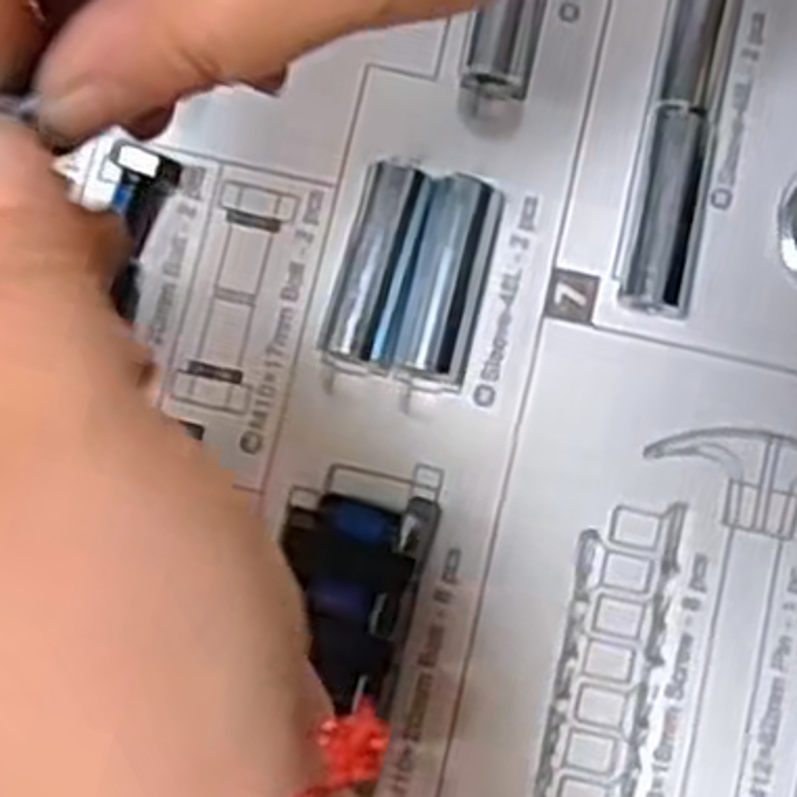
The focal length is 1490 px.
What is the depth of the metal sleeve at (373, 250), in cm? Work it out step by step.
Opposite edges: (402, 162), (339, 361)
Real size ≈ 5.0 cm
Size in the image = √((402 − 339)² + (361 − 162)²) = 209 px
Depth = focal length × real size / size in the image = 1490 × 5.0 / 209 = 35.6 cm
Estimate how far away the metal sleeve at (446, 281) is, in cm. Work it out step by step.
Opposite edges: (473, 176), (423, 381)
Real size ≈ 5.0 cm
Size in the image = √((473 − 423)² + (381 − 176)²) = 211 px
Depth = focal length × real size / size in the image = 1490 × 5.0 / 211 = 35.3 cm
